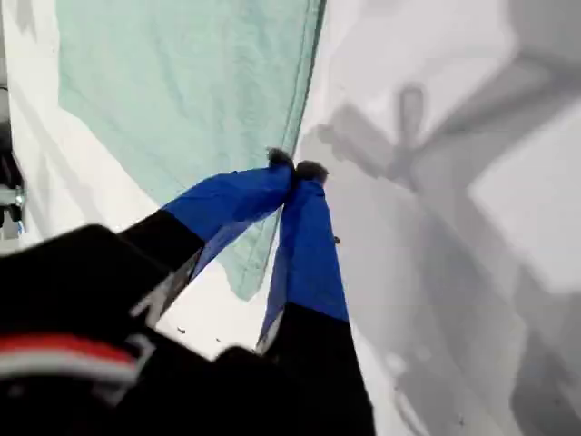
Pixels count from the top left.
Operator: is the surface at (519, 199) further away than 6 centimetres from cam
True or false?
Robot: True
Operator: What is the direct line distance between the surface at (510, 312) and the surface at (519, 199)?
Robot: Approximately 4.1 centimetres
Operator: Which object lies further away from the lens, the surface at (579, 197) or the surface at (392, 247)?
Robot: The surface at (392, 247)
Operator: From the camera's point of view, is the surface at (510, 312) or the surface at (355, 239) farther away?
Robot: The surface at (355, 239)
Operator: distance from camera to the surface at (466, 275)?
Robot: Approximately 16.5 centimetres
